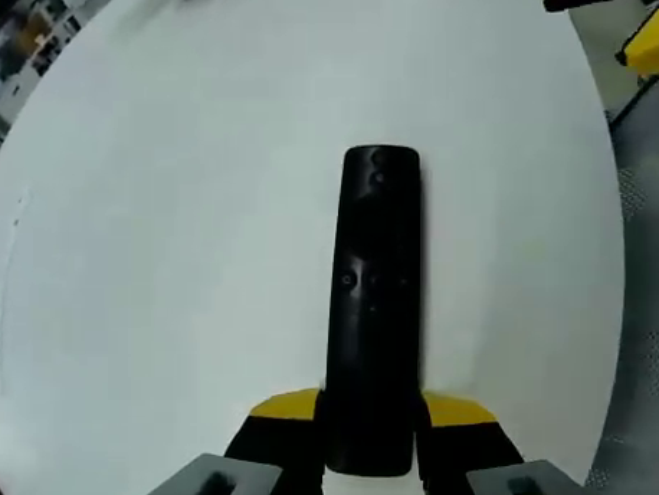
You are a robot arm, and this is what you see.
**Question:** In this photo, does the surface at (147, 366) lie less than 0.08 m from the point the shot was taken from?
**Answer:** No

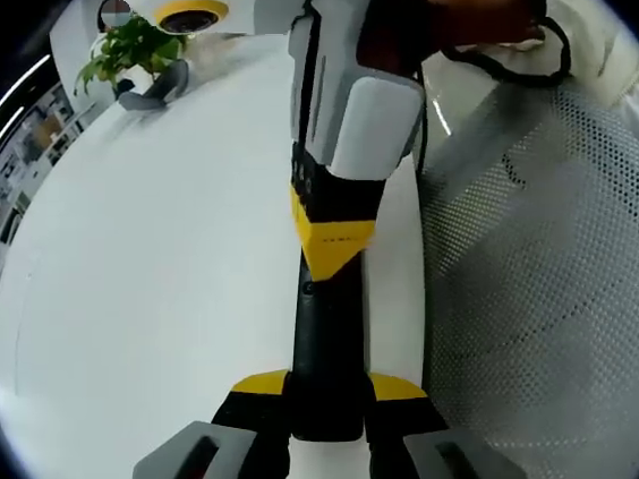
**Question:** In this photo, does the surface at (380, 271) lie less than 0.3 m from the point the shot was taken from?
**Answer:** Yes

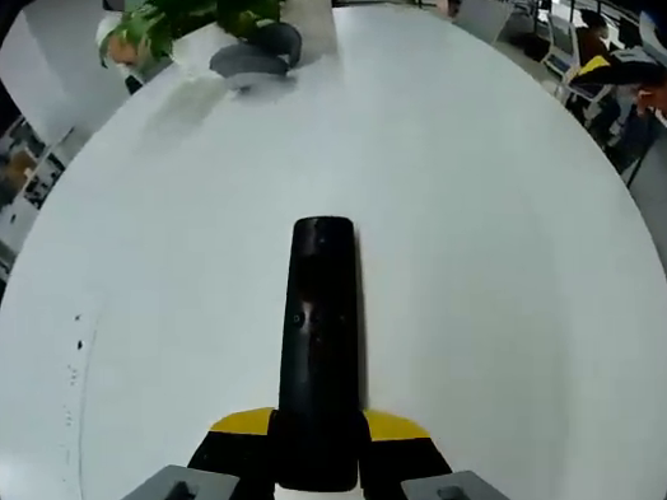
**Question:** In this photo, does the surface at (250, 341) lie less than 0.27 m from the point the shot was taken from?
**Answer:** Yes

